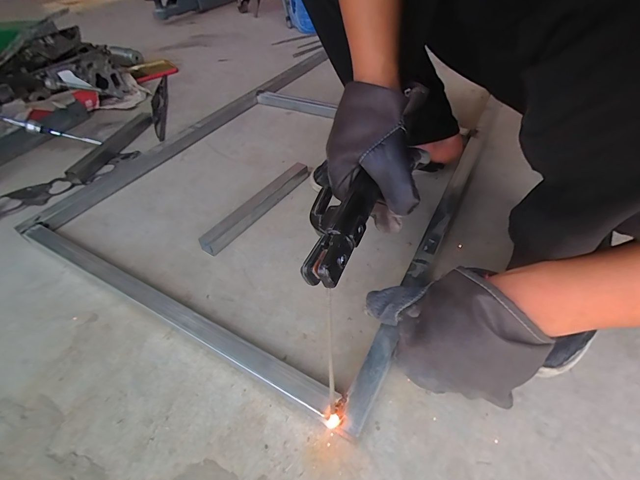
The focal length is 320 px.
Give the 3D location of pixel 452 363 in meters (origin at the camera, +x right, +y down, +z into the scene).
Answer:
(0.113, 0.105, 0.277)

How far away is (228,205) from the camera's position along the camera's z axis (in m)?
0.564

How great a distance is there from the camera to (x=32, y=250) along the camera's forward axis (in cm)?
52.2

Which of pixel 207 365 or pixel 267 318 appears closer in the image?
pixel 207 365

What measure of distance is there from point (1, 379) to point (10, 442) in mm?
85

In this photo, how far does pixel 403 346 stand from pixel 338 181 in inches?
6.68

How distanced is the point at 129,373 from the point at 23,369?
130 mm

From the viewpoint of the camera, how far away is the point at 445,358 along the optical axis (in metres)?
0.279

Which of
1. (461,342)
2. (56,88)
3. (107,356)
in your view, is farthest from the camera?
(56,88)

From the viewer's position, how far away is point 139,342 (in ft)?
1.295

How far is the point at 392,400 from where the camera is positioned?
330 millimetres

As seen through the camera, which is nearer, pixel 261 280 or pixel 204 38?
pixel 261 280

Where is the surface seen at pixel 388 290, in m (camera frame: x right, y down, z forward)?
(0.075, 0.056, 0.354)

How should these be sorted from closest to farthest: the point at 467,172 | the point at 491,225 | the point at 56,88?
the point at 491,225
the point at 467,172
the point at 56,88

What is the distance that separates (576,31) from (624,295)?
0.635 ft

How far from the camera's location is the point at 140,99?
0.937m

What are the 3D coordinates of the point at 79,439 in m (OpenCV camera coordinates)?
(-0.239, 0.199, 0.322)

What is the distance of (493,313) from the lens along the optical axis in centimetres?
27.0

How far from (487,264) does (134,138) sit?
78.6 centimetres

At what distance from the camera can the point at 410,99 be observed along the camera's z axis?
0.994 feet

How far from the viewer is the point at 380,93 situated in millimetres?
305

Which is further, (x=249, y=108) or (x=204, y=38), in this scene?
(x=204, y=38)

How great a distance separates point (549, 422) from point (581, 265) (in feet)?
0.554
